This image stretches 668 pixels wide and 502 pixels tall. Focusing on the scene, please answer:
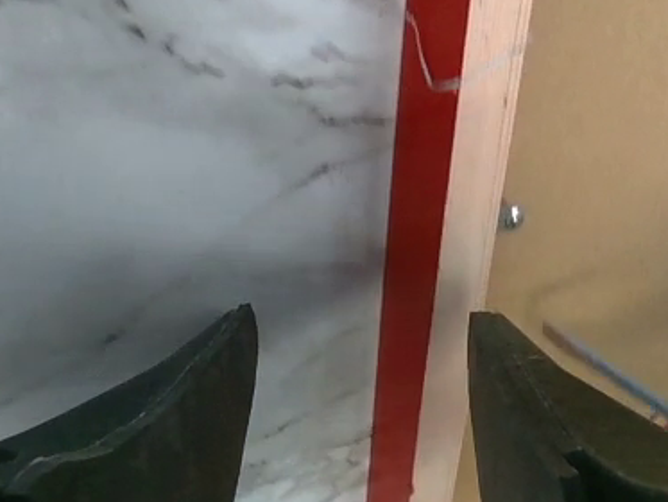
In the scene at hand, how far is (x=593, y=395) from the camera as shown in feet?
0.312

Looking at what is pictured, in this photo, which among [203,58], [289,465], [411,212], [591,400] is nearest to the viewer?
[591,400]

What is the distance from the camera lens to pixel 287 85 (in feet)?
0.444

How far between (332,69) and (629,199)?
0.101 meters

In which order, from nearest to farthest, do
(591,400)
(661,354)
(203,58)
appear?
(591,400) < (203,58) < (661,354)

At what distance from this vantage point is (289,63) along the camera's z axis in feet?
0.437

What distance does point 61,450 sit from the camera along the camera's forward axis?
81 mm

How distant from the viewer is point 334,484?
0.198 m

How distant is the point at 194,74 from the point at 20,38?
0.091ft

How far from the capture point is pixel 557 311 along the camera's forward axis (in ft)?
0.651

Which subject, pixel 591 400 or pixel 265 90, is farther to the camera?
pixel 265 90

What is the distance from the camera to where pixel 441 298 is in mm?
156

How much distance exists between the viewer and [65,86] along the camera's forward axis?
0.382 feet

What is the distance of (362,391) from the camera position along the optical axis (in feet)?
0.611

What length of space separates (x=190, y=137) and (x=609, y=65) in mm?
101

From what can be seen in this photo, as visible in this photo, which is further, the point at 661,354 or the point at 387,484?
the point at 661,354

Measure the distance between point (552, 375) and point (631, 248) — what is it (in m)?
0.117

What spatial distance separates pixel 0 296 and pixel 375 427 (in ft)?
0.345

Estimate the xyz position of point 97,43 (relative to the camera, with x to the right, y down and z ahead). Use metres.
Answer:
(-0.038, -0.033, 0.116)

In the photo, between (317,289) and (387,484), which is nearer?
(317,289)

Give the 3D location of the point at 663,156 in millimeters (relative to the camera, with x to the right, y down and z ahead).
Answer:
(94, -27, 191)

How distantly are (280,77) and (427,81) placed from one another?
0.096 ft

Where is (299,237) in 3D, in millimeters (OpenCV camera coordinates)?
(-7, -3, 153)
